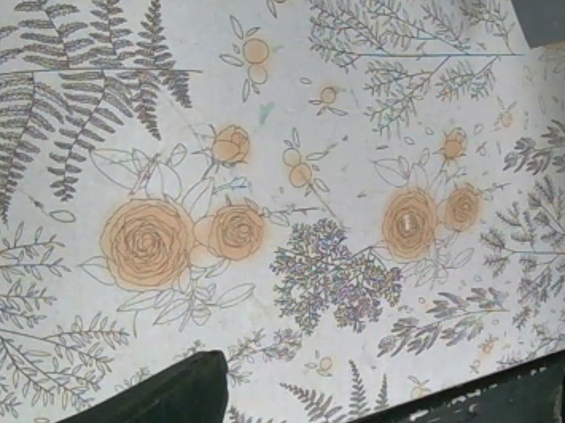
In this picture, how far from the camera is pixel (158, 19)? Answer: approx. 30.6 cm
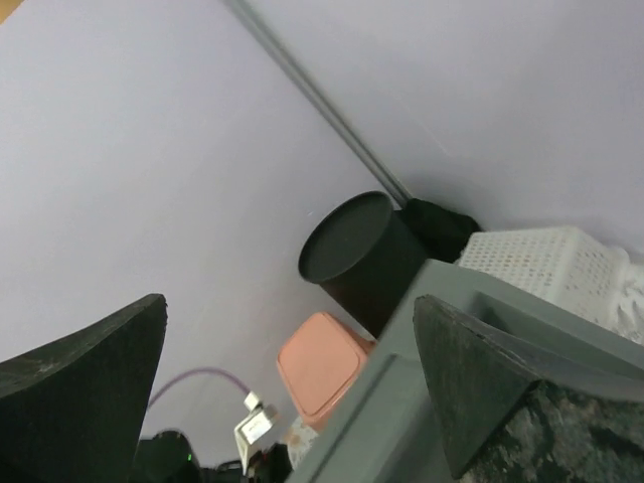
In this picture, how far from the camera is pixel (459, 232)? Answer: approx. 95.4 cm
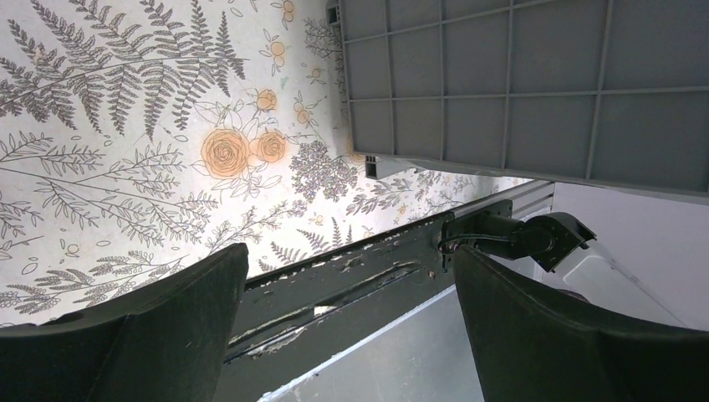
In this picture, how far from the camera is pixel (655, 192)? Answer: approx. 17.9 cm
